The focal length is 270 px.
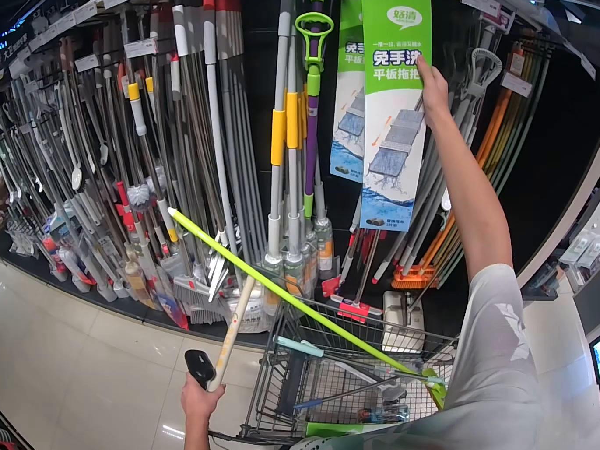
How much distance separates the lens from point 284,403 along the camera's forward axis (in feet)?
2.37

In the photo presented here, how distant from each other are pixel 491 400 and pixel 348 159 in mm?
735

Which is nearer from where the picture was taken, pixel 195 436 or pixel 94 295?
pixel 195 436

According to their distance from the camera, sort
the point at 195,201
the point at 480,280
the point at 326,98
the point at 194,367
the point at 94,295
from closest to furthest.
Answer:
the point at 480,280 < the point at 194,367 < the point at 326,98 < the point at 195,201 < the point at 94,295

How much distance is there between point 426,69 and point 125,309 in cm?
202.0

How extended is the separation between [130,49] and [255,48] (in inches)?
17.49

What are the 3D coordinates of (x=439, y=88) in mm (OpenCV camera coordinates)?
(263, -257, 408)

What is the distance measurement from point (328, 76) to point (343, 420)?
1.20 m

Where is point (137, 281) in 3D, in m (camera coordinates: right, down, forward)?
(-0.850, 0.293, 1.199)

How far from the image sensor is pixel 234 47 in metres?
0.66

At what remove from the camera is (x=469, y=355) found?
257 mm

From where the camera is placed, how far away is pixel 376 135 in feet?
1.69

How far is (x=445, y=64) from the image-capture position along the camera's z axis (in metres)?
0.65

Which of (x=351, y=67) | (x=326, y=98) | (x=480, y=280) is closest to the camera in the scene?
(x=480, y=280)

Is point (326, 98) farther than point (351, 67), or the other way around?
point (326, 98)

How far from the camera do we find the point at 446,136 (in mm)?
401

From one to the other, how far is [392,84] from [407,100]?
1.63 inches

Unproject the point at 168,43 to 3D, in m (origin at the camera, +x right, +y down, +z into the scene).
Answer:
(-0.398, -0.558, 0.613)

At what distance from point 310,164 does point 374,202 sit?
0.28 m

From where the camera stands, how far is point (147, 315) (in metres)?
1.50

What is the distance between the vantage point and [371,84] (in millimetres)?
450

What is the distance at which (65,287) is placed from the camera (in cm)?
158.8
